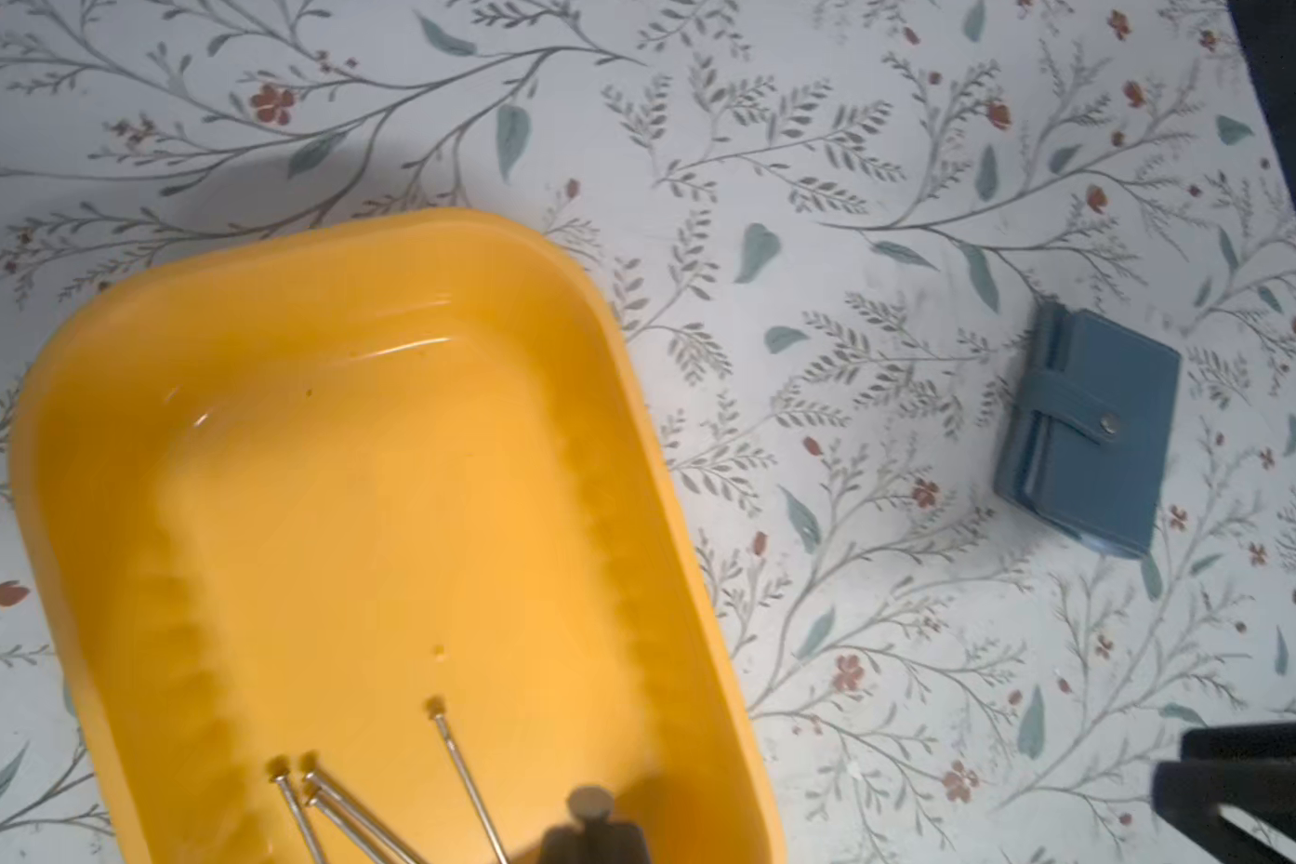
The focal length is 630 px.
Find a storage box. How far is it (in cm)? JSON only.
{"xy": [369, 525], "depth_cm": 23.1}
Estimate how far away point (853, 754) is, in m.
0.277
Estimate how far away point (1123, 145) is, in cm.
35.8
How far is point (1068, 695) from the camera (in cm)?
31.1
